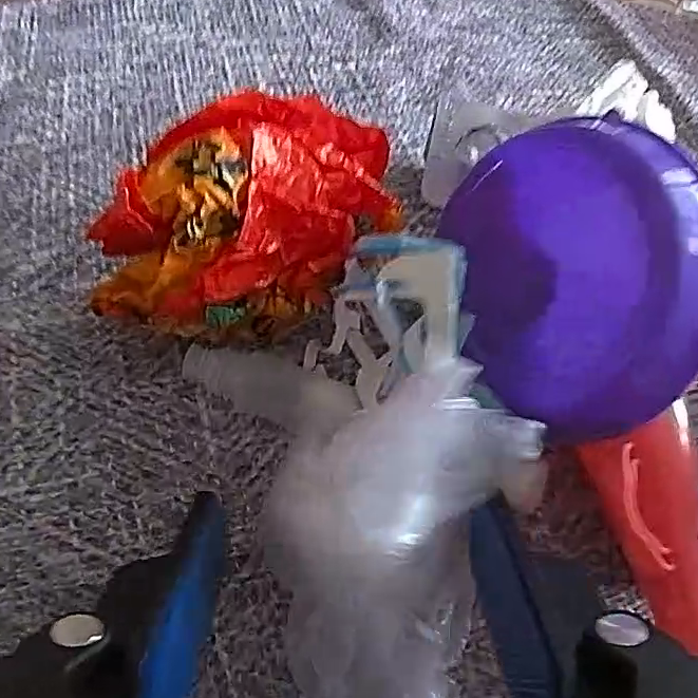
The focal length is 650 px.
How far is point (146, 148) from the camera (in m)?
0.185
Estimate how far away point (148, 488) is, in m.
0.133
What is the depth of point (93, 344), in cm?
14.8
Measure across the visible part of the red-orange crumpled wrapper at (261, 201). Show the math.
Actual size: about 6.1 cm
Endpoints: (145, 325), (343, 114)
Size in pixels = sqrt((343 - 145)^2 + (325 - 114)^2) = 289 px
